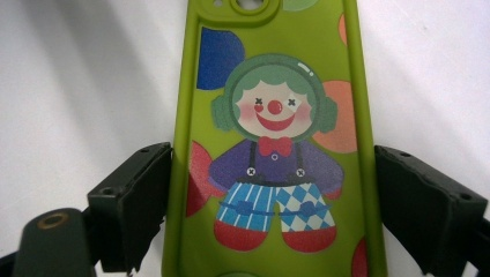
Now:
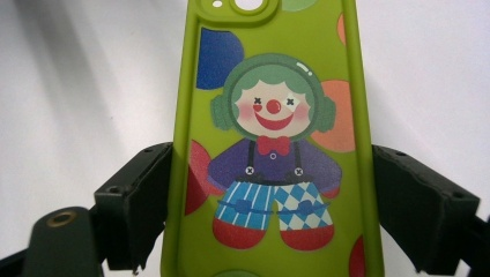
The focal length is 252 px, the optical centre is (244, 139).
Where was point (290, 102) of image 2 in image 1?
moved
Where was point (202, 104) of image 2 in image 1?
moved
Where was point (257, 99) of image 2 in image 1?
moved
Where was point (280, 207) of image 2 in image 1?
moved
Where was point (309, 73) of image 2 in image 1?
moved
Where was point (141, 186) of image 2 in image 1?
on the gripper
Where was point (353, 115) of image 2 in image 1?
moved
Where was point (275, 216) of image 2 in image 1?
moved
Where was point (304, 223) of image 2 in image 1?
moved
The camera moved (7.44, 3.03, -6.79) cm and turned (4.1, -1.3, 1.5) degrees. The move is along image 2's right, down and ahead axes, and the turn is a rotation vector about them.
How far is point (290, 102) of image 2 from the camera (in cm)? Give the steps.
Match in image 1: it moved, so can't triangulate
Estimated depth ≈ 8.6 cm
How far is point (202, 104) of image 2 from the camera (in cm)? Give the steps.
Match in image 1: it moved, so can't triangulate
Estimated depth ≈ 8.8 cm
